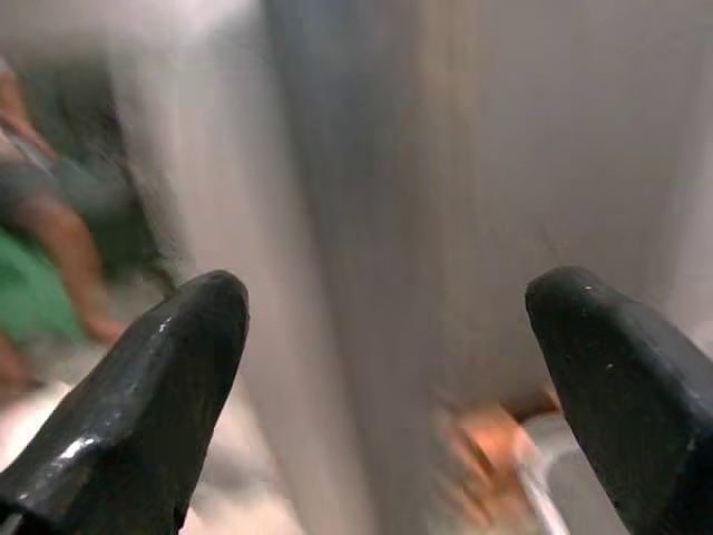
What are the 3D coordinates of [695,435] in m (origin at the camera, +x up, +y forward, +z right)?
(-0.022, 0.058, 0.044)

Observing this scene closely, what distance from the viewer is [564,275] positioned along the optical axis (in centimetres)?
9.2

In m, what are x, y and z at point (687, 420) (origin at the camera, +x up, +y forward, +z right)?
(-0.021, 0.058, 0.043)

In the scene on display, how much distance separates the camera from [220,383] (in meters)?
0.085

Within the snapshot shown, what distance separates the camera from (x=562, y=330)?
8.9 cm

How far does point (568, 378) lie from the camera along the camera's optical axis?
88 mm

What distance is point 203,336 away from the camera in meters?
0.078

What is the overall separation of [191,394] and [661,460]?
2.78 inches

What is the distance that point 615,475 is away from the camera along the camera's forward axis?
7.4 centimetres

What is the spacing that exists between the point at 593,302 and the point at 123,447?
7.7 cm

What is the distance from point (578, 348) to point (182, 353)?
6.9 cm

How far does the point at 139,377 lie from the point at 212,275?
3.7 cm

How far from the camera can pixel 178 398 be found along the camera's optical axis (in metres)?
0.068

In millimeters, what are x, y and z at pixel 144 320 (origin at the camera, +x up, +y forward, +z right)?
(-10, 75, -36)

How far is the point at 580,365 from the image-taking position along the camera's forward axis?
0.083 metres

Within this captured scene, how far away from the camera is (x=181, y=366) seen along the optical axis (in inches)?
2.73

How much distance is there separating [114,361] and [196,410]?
0.62 inches

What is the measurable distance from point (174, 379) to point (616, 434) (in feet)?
0.231
